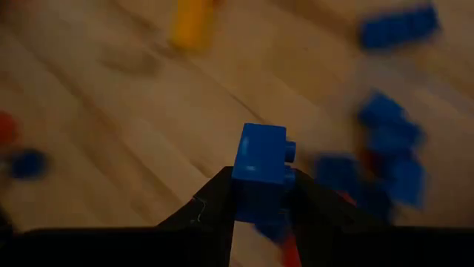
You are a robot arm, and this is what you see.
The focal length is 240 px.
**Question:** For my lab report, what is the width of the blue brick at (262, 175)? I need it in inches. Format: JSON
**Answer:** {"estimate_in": 0.9}

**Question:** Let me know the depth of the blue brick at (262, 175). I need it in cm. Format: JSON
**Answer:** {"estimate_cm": 8.9}

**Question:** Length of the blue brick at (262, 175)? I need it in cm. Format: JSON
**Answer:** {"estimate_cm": 4.2}

